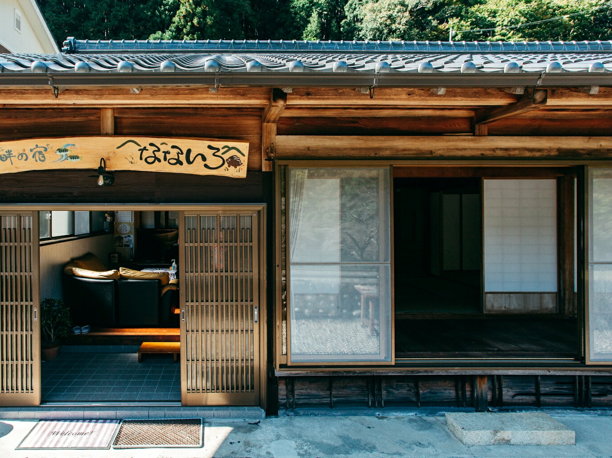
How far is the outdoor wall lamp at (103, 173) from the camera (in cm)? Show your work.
Edge pixels: (103, 157), (102, 186)
Real span ≈ 30.2 cm
Span in pixels = √((103 − 102)² + (186 − 157)²) = 29 px
Focal length ≈ 430 px
Distance = focal length × real span / span in pixels = 430 × 30.2 / 29 = 447.8 cm
